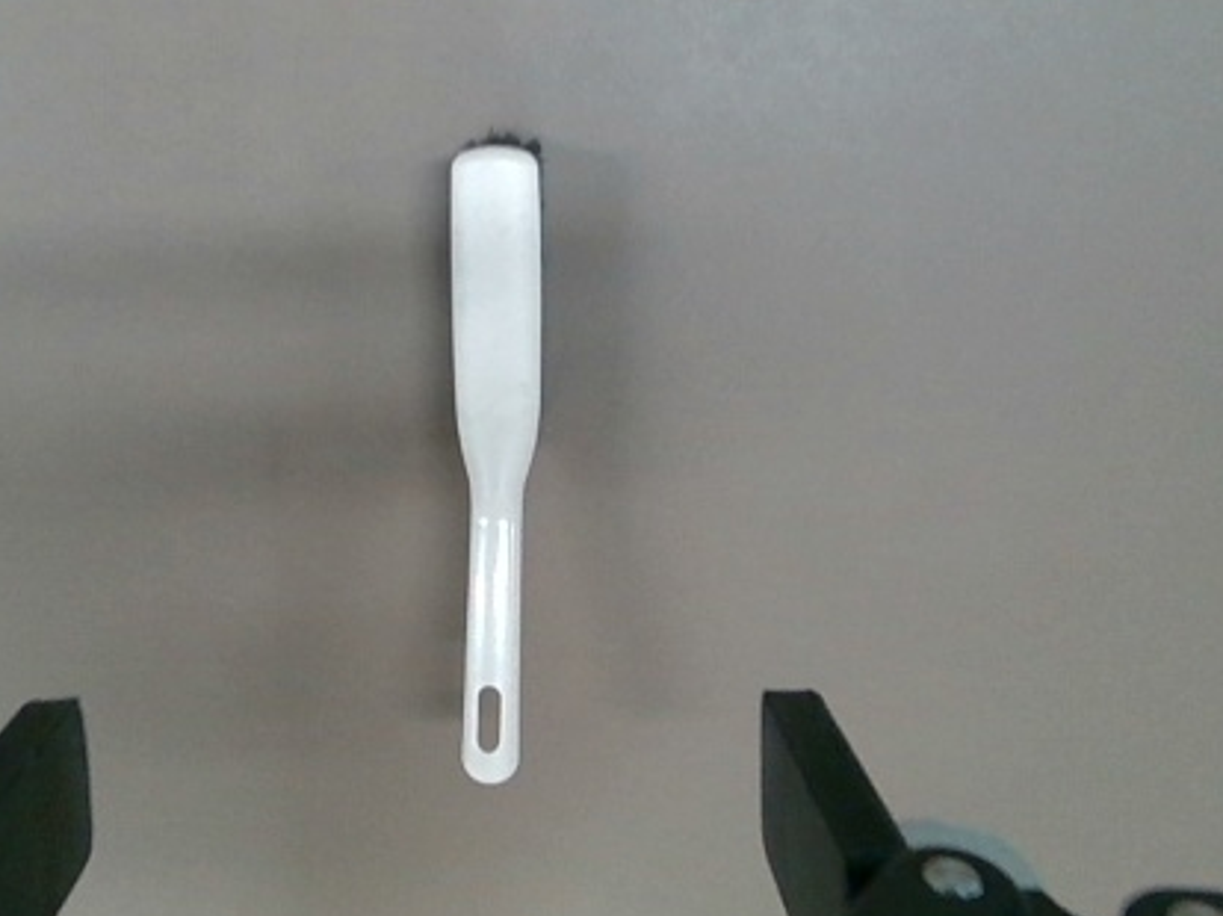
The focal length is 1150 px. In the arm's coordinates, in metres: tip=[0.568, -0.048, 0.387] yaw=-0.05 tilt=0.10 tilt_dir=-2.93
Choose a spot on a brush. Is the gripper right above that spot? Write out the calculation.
Brush: at (497, 326)
Spot straight below the gripper: (550, 303)
Error right in the picture ≈ -0.023 m
Error up in the picture ≈ -0.005 m
Picture right, in the arm's axes = (cos(yaw), sin(yaw)) = (cos(-0.05), sin(-0.05)) = (0.999, -0.050)
Picture up, in the arm's axes = (-sin(yaw), cos(yaw)) = (0.050, 0.999)
Move = error right · picture right + error up · picture up = -0.023 · (0.999, -0.050) + (-0.005) · (0.050, 0.999) = (-0.023, -0.004) m
Goal = tip + move = (0.568, -0.048) + (-0.023, -0.004) = (0.545, -0.052) m
Length of the move = √((-0.023)² + (-0.004)²) = 0.023 m
Lined up (within 0.02 m)? 0.023 ≥ 0.02, so no
